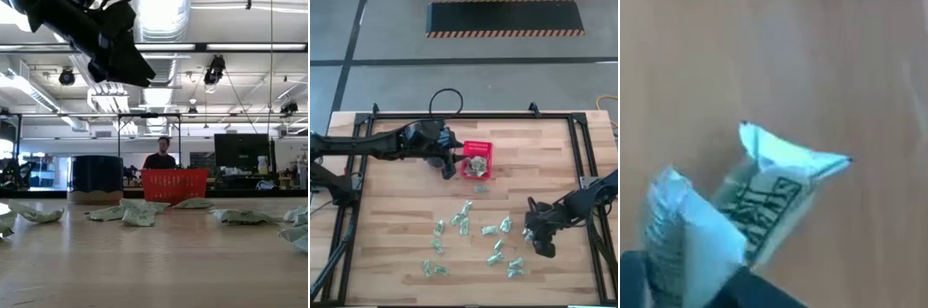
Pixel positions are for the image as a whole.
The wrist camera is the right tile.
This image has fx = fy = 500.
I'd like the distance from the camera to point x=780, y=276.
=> 13.0 cm
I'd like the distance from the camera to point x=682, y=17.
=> 13.2 cm
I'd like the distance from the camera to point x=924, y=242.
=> 12.9 cm
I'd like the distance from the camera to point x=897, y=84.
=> 13.0 cm
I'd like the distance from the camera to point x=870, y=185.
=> 13.0 cm
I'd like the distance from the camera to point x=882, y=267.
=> 12.9 cm
